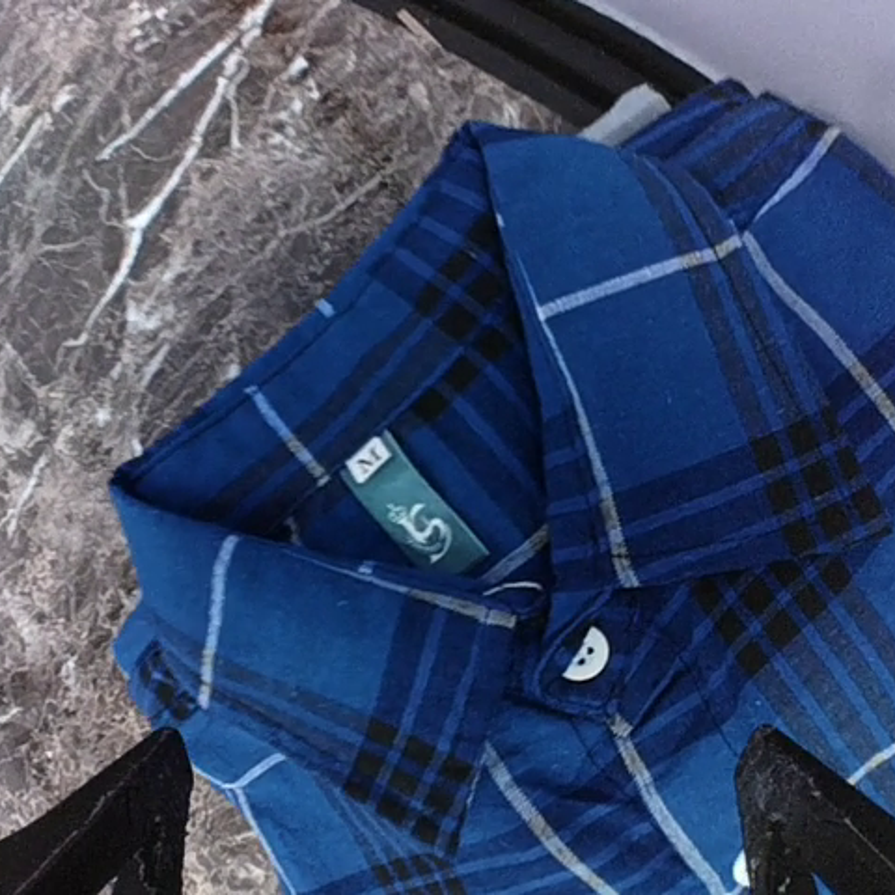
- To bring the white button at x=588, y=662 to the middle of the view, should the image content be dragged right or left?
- Left
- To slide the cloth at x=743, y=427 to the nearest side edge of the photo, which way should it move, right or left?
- Right
